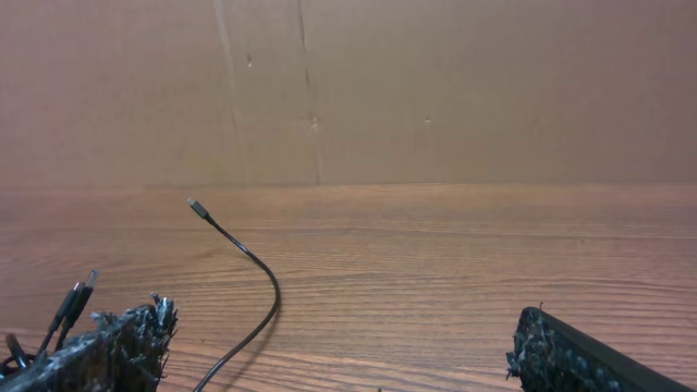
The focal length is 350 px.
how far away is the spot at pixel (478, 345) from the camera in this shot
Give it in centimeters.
30.6 cm
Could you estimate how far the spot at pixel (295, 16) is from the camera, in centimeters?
55.2 cm
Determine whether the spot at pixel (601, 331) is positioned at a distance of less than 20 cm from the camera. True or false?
false
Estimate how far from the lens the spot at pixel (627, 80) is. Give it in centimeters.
50.7 cm
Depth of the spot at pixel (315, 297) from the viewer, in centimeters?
38.2 cm
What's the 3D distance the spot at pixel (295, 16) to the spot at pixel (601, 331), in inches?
21.9 in
